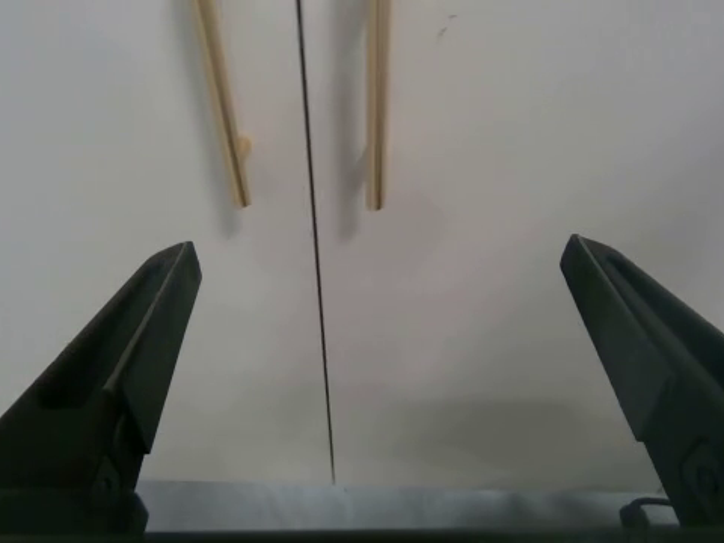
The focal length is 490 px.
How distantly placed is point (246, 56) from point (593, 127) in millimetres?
198

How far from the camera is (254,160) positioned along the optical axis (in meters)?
0.30

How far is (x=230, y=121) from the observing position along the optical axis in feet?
0.89

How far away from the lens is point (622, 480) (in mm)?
634

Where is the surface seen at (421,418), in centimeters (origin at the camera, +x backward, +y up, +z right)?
(-51.9, -15.5, 6.3)

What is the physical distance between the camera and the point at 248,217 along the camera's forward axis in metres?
0.33

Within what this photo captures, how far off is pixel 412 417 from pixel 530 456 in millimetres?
173

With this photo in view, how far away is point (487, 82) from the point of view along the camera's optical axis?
0.875ft

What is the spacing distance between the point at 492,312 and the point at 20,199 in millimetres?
350

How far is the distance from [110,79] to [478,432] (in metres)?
0.48

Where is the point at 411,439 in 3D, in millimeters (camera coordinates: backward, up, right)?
(-551, -189, 55)

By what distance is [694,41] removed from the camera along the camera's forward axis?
25.3cm

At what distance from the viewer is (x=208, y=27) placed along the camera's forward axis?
23.6cm

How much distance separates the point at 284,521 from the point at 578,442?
447 millimetres

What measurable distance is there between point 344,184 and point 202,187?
0.297ft

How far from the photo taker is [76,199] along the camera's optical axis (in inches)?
12.40

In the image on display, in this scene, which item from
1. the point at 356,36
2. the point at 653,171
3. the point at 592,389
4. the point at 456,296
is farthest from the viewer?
the point at 592,389

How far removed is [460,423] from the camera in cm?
52.4

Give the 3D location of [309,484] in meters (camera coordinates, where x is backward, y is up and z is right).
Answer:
(-0.636, -0.279, -0.068)

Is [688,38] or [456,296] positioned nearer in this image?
[688,38]

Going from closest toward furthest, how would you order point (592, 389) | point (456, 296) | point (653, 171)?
point (653, 171) < point (456, 296) < point (592, 389)

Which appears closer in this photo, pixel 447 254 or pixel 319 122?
pixel 319 122

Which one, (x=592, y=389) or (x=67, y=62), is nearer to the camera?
(x=67, y=62)
